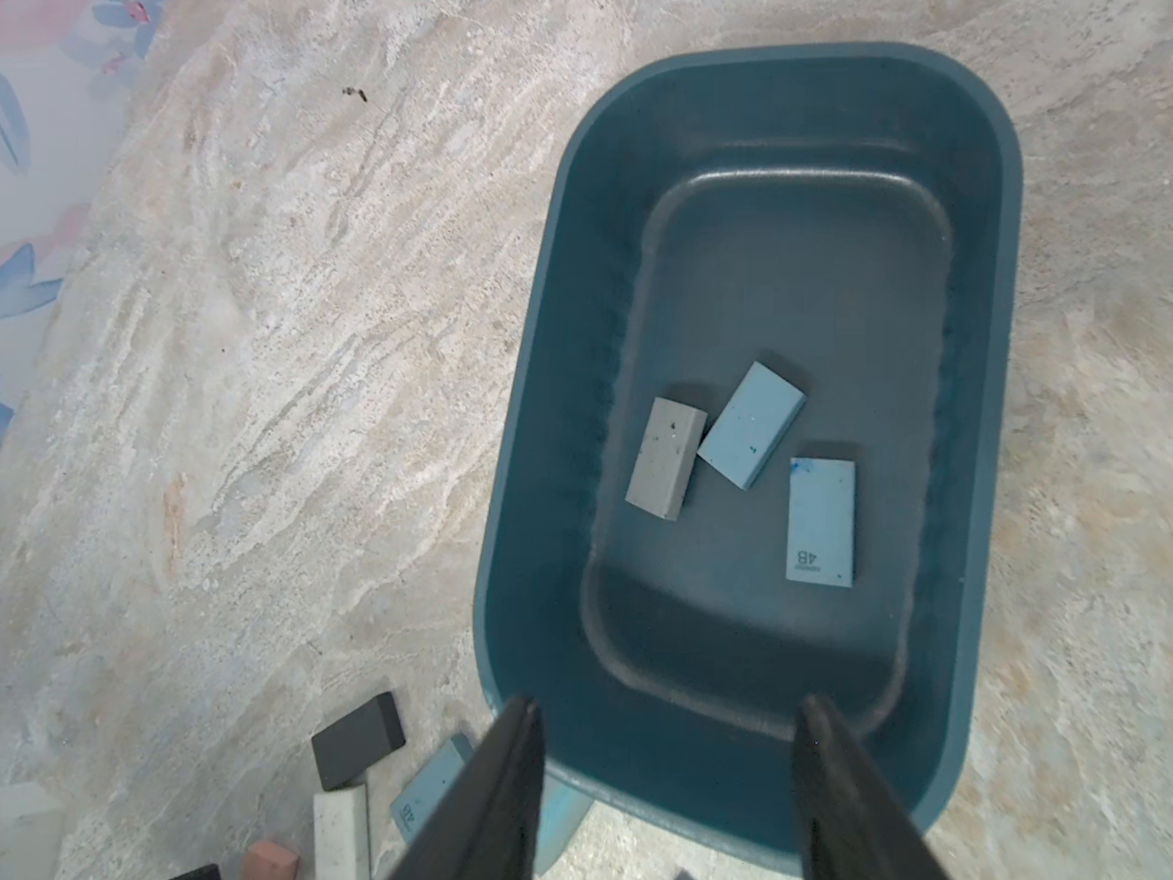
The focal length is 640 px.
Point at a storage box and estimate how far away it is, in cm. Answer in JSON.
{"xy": [982, 432], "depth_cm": 18.5}
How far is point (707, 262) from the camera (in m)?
0.289
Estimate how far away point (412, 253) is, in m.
0.356
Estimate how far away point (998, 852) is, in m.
0.219
